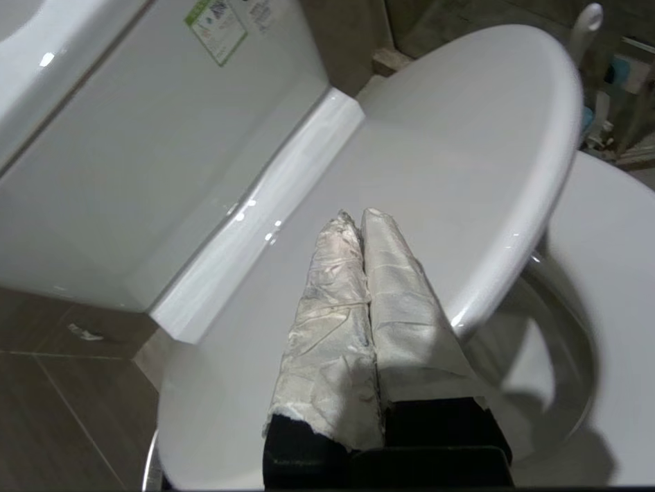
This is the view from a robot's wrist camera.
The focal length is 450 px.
closer to viewer pixel (208, 259) vs pixel (55, 386) = pixel (208, 259)
range to pixel (175, 259) = 576 millimeters
depth of pixel (251, 105) = 514 millimeters
